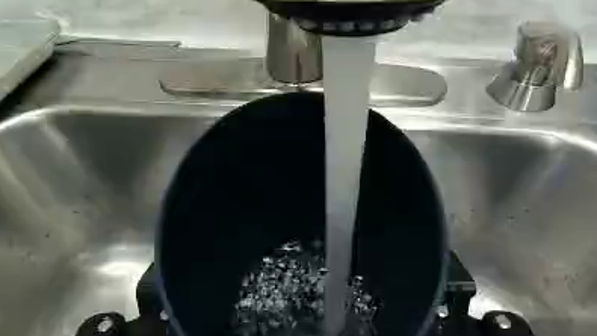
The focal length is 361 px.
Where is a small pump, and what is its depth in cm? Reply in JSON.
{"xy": [540, 65], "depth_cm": 27.6}
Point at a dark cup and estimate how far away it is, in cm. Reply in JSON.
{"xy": [200, 232], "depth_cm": 13.4}
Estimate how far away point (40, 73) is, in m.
0.36
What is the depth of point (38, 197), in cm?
34.3
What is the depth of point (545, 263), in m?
0.33
